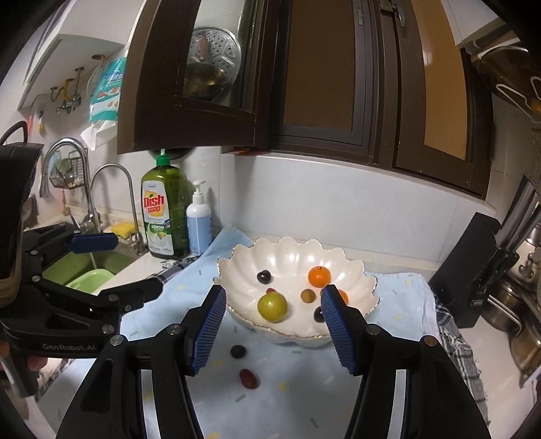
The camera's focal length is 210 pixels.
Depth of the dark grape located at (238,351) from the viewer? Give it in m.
The camera is 0.253 m from the dark grape located at (238,351).
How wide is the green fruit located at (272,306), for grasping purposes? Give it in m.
I'd estimate 0.047 m.
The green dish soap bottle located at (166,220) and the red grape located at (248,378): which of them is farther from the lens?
The green dish soap bottle is the more distant one.
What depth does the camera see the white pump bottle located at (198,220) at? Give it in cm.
Roughly 44.9 cm.
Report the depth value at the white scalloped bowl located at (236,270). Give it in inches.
Around 15.5 in.
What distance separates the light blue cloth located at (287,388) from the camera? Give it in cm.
It's roughly 21.1 cm from the lens.
